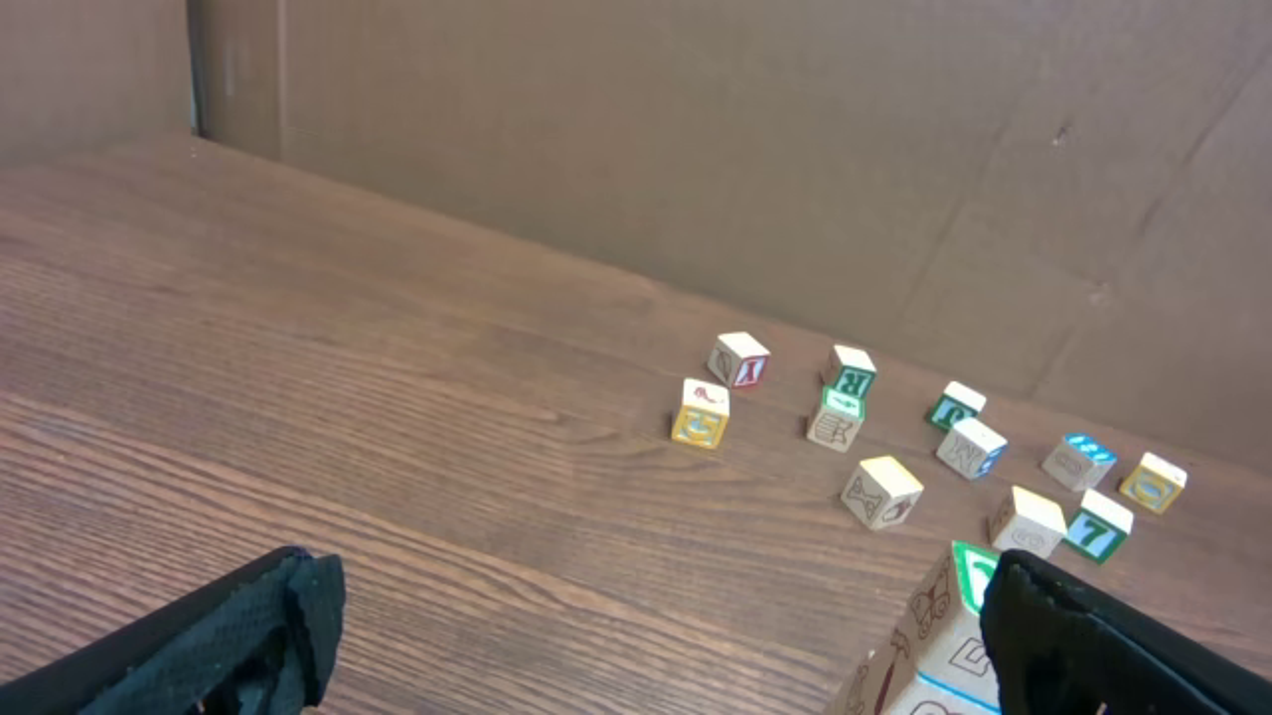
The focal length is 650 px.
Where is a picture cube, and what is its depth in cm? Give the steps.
Pixel: (740, 356)
Edge pixels: (714, 349), (761, 370)
Size in pixels = √((761 − 714)² + (370 − 349)²) = 51 px
Real size ≈ 3.9 cm
Depth = focal length × real size / size in pixels = 650 × 3.9 / 51 = 49.7 cm
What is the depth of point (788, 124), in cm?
54.6
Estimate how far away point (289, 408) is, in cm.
34.8
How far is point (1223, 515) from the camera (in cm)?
52.0
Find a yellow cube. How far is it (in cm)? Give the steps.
Pixel: (1155, 483)
Edge pixels: (1142, 503), (1166, 462)
Size in pixels = √((1166 − 1142)² + (503 − 462)²) = 48 px
Real size ≈ 3.6 cm
Depth = focal length × real size / size in pixels = 650 × 3.6 / 48 = 48.8 cm
